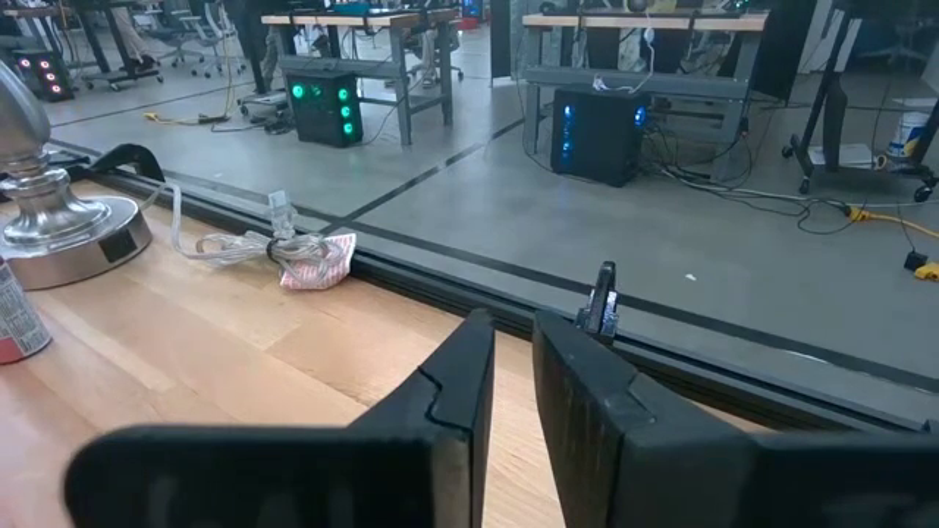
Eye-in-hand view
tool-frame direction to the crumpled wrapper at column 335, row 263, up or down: Down
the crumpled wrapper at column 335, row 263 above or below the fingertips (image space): Above
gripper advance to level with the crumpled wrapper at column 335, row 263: 27 cm
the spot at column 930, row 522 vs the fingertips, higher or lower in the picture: Lower
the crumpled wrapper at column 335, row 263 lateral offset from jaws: Left 12 cm
